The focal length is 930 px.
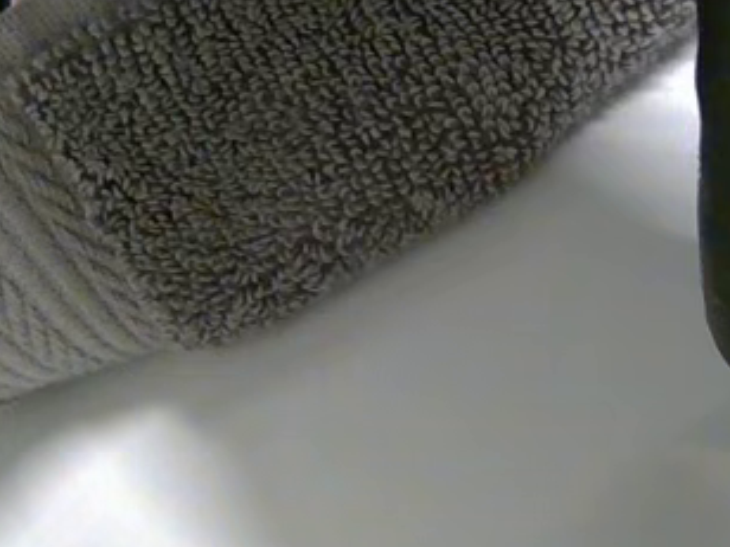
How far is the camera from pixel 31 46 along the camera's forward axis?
0.399ft

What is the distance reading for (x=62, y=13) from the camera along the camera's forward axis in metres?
0.122

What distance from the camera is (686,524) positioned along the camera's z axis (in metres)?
0.113

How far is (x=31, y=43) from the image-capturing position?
12.2 cm

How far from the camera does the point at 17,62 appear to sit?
0.121 m

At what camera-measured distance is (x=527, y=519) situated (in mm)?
121
